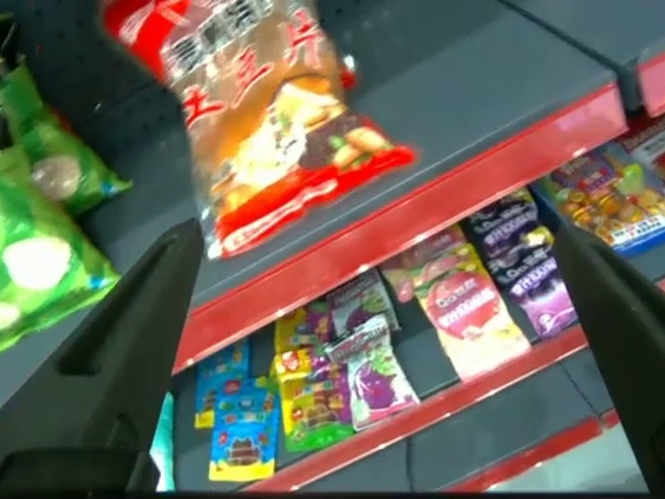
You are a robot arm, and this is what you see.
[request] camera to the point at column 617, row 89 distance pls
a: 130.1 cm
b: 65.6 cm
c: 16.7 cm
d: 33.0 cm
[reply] d
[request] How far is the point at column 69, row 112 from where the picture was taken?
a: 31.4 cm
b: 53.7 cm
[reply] b
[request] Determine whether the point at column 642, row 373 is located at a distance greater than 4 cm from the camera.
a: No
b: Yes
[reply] b
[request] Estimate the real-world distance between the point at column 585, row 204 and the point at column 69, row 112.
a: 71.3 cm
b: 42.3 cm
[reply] a
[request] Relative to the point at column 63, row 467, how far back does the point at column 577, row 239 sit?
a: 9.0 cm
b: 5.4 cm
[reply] b
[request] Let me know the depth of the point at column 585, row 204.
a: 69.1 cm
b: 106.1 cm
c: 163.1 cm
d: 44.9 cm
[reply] a
